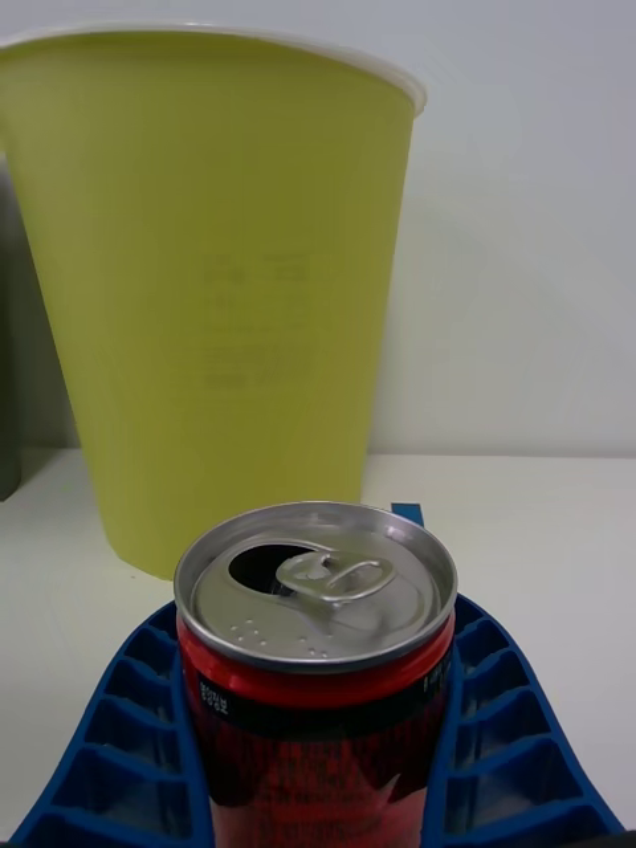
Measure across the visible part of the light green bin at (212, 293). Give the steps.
Physical size ≈ 16.9 cm
Edge pixels: (45, 306), (386, 306)
Apparent size = 386 - 45 = 341 px
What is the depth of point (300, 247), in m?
0.21
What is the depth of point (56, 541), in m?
0.30
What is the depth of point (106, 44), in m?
0.17
